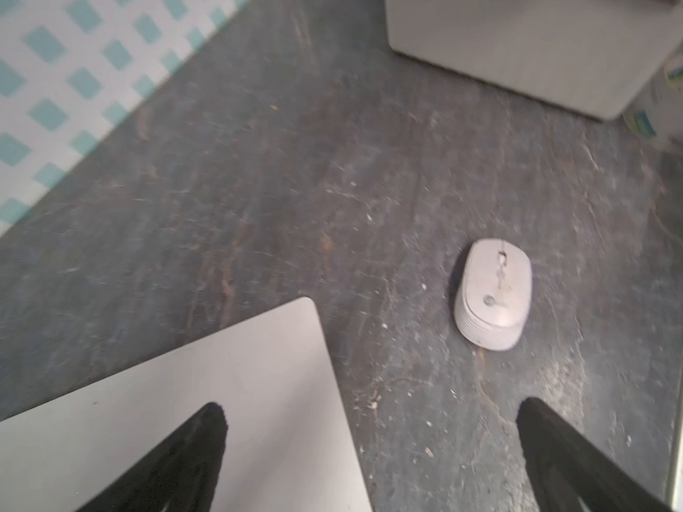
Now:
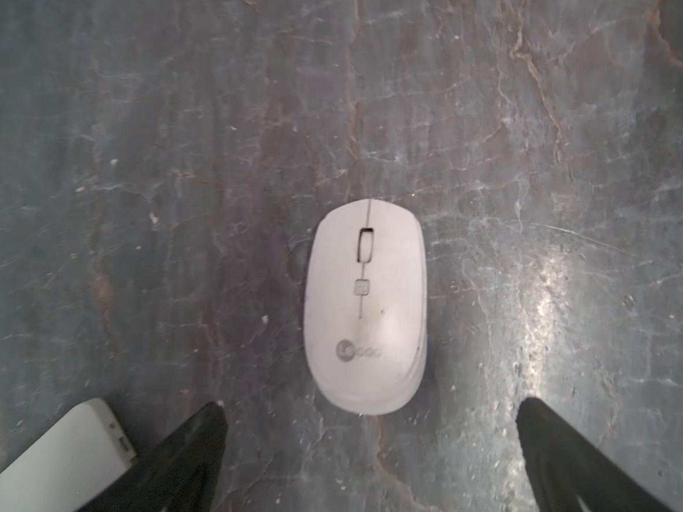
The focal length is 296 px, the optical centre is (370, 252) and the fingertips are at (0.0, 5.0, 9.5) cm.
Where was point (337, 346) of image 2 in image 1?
[484, 297]
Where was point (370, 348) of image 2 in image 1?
[502, 303]
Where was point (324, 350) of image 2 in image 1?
[475, 298]
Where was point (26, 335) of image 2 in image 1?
[269, 254]
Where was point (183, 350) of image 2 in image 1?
[369, 289]
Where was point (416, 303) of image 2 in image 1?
[527, 291]
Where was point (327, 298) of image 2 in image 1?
[479, 275]
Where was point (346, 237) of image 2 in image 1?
[491, 252]
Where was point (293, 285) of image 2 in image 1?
[445, 273]
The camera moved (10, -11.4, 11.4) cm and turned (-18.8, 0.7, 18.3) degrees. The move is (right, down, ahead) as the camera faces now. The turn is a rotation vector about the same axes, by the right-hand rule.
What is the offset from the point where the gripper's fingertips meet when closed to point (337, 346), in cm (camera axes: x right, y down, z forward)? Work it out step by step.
Same point in image 1: (484, 297)
Lens distortion: small
Without the rotation = (484, 297) rotated by (18.8, -0.7, -18.3) degrees = (475, 162)
Disparity in y = 162 - 346 = -184 px
Pixels from centre = 162 - 252 = -90 px
Depth = (focal length × move down - pixels from centre × move ahead) / disparity = (296 × (-11.4) - (-90) × 11.4) / (-184) = (-3374.4 - (-1026)) / (-184) = -2348.4 / (-184) = 12.8 cm
Right of the camera ≈ -1.4 cm
Down from the camera ≈ 3.8 cm
From the fingertips = (right, down, depth) - fingertips = (-1.4, 3.8, 12.8) - (0.0, 5.0, 9.5) = (-1.4, -1.2, 3.3) cm
Between the fingers? no
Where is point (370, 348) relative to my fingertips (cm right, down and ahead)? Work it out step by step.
Same point in image 1: (502, 303)
Lens distortion: small
Without the rotation = (502, 303) rotated by (18.8, -0.7, -18.3) degrees = (494, 162)
Disparity in y = 162 - 348 = -186 px
Pixels from centre = 162 - 252 = -90 px
Depth = (focal length × move down - pixels from centre × move ahead) / disparity = (296 × (-11.4) - (-90) × 11.4) / (-186) = (-3374.4 - (-1026)) / (-186) = -2348.4 / (-186) = 12.6 cm
Right of the camera ≈ 0.0 cm
Down from the camera ≈ 3.8 cm
From the fingertips = (right, down, depth) - fingertips = (0.0, 3.8, 12.6) - (0.0, 5.0, 9.5) = (0.0, -1.2, 3.1) cm
Between the fingers? no
